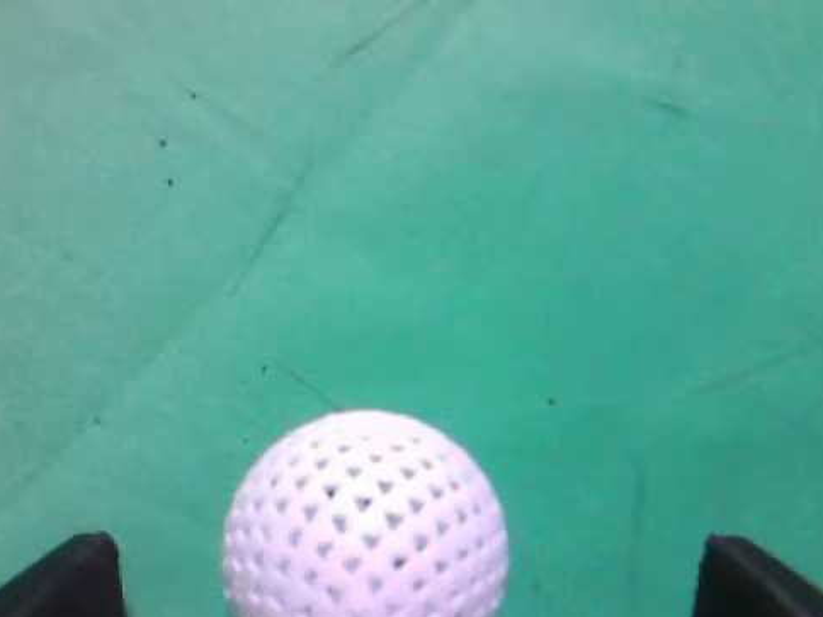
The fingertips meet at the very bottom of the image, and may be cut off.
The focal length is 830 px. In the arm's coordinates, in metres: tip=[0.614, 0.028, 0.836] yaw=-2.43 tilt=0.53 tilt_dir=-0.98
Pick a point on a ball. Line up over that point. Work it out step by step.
Ball: at (368, 554)
Going straight down, the gripper lands at: (415, 600)
Gap right in the picture ≈ -0.008 m
Gap up in the picture ≈ 0.007 m
Picture right, in the arm's axes = (cos(yaw), sin(yaw)) = (cos(-2.43), sin(-2.43)) = (-0.757, -0.653)
Picture up, in the arm's axes = (-sin(yaw), cos(yaw)) = (0.653, -0.757)
Move = gap right · picture right + gap up · picture up = -0.008 · (-0.757, -0.653) + 0.007 · (0.653, -0.757) = (0.011, 0.000) m
Target = tip + move = (0.614, 0.028) + (0.011, 0.000) = (0.625, 0.028) m
Length of the move = √(0.011² + 0.000²) = 0.011 m
Lined up before the move (within 0.02 m)? 0.011 < 0.02, so yes
